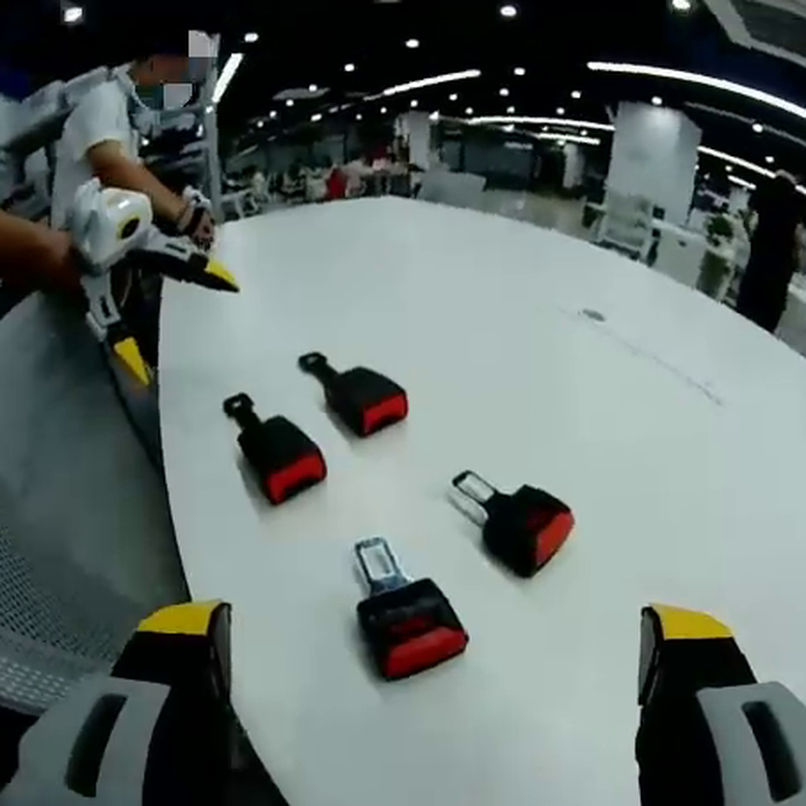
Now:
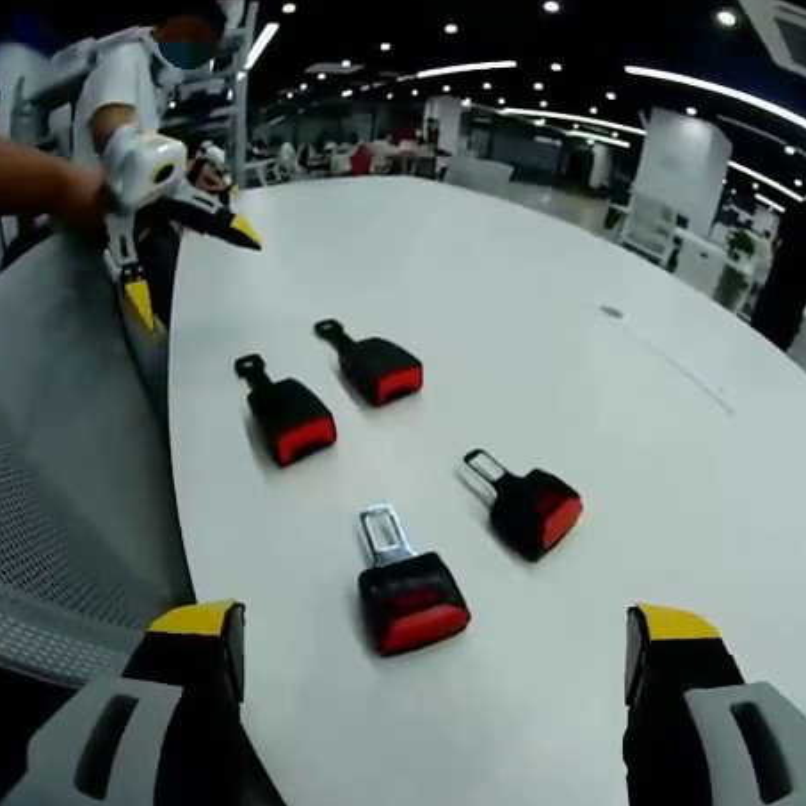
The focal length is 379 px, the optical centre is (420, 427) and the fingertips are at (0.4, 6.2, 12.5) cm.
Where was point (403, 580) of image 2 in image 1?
[399, 607]
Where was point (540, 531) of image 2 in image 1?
[532, 548]
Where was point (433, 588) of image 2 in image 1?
[429, 612]
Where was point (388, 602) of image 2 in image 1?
[387, 629]
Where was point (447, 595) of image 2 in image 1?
[444, 619]
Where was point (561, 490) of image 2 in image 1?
[551, 505]
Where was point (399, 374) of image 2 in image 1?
[384, 403]
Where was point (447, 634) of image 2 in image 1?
[446, 656]
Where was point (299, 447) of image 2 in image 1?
[291, 485]
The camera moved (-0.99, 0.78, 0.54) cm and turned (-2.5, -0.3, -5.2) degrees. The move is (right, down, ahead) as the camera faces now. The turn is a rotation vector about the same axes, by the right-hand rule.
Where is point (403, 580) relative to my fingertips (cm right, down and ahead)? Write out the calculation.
In image 1: (399, 607)
Lens distortion: too large to triangulate
Depth by eye ≈ 18.2 cm
Right of the camera ≈ -0.9 cm
Down from the camera ≈ 7.8 cm
From the fingertips = (right, down, depth) - fingertips = (-0.9, 7.8, 18.2) - (0.4, 6.2, 12.5) = (-1.3, 1.6, 5.7) cm
Between the fingers? no
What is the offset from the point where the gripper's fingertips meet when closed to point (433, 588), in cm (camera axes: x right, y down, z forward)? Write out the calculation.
In image 1: (429, 612)
Lens distortion: too large to triangulate
Depth by eye ≈ 18.0 cm
Right of the camera ≈ 0.6 cm
Down from the camera ≈ 8.1 cm
From the fingertips = (right, down, depth) - fingertips = (0.6, 8.1, 18.0) - (0.4, 6.2, 12.5) = (0.2, 1.9, 5.5) cm
Between the fingers? no
